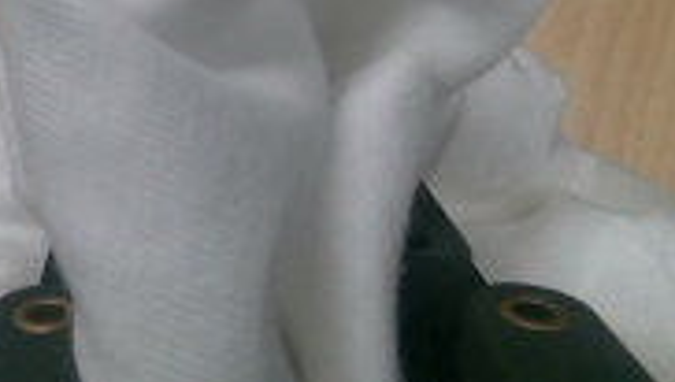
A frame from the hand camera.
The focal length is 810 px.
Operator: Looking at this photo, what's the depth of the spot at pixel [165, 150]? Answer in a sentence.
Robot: The distance from the camera to the spot at pixel [165, 150] is 6.0 cm.
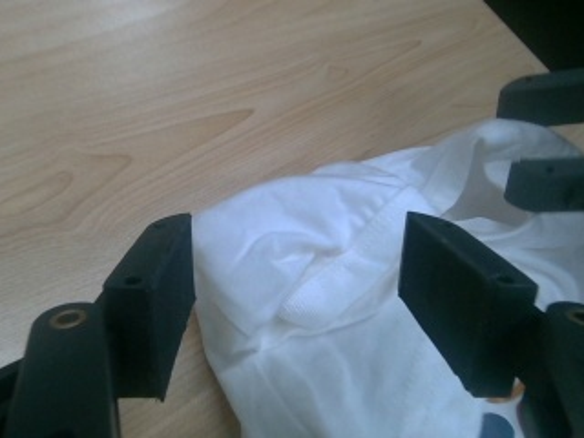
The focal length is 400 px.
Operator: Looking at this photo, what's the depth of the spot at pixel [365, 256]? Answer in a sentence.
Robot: The distance from the camera to the spot at pixel [365, 256] is 14.3 cm.
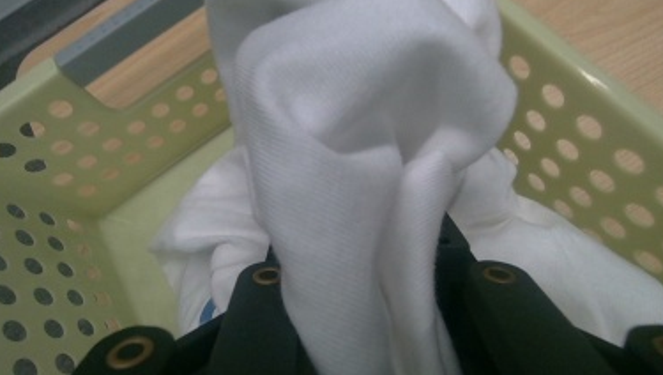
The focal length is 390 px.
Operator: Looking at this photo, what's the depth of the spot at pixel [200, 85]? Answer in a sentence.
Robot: The distance from the camera to the spot at pixel [200, 85] is 19.5 cm.
